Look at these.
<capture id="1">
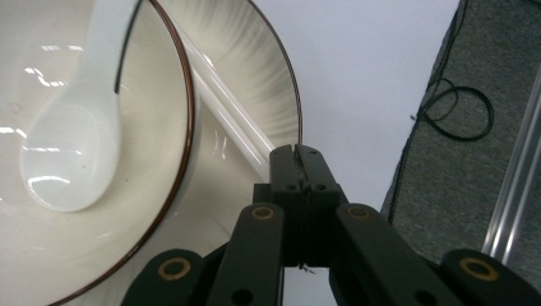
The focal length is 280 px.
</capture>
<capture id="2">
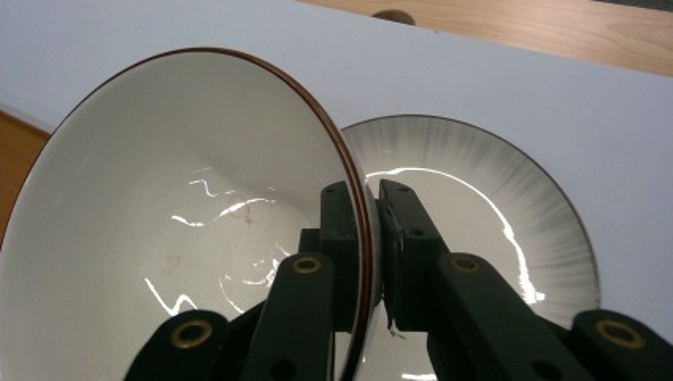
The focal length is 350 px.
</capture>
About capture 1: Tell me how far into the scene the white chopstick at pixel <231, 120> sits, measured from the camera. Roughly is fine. 13 centimetres
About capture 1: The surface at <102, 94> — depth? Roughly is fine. 10 centimetres
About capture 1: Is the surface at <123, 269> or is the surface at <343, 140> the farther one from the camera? The surface at <343, 140>
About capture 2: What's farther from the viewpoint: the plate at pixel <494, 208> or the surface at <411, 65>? The surface at <411, 65>
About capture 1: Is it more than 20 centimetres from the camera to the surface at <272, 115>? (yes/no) No
